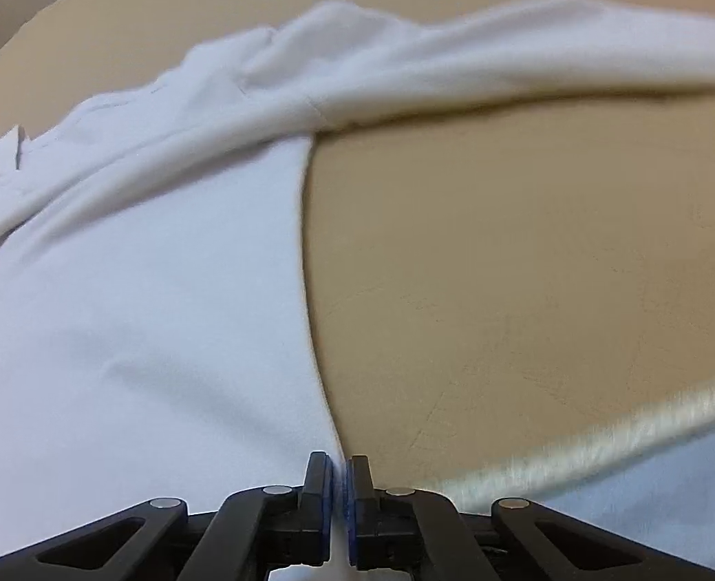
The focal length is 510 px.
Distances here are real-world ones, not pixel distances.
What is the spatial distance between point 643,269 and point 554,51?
0.520 ft

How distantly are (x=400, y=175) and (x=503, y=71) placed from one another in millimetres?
94

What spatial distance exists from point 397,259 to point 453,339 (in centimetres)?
5.0

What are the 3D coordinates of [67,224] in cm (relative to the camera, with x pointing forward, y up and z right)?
(30.2, 4.9, -19.2)

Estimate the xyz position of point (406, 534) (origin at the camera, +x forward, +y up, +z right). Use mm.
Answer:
(89, -46, 9)

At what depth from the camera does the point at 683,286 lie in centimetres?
18.3

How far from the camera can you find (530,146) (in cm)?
25.5

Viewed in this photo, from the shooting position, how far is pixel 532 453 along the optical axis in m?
0.161

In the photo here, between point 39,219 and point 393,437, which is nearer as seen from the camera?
point 393,437

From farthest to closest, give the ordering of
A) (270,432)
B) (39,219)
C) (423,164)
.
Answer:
(39,219) → (423,164) → (270,432)

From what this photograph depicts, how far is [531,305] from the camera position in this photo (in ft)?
0.648

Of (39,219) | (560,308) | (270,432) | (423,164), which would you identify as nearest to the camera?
(270,432)

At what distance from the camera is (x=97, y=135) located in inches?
15.06

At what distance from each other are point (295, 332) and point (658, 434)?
14.2cm

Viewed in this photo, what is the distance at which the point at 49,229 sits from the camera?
0.302 m

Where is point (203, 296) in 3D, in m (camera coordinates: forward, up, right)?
(0.218, -0.002, -0.067)

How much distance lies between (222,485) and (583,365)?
5.32 inches

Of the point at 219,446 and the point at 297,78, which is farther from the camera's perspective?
the point at 297,78

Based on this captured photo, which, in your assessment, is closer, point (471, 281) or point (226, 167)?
point (471, 281)

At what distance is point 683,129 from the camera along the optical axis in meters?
0.238

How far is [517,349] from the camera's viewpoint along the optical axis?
18.8 centimetres

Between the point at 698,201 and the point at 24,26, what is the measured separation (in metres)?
1.714

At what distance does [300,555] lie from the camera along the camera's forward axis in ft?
0.299
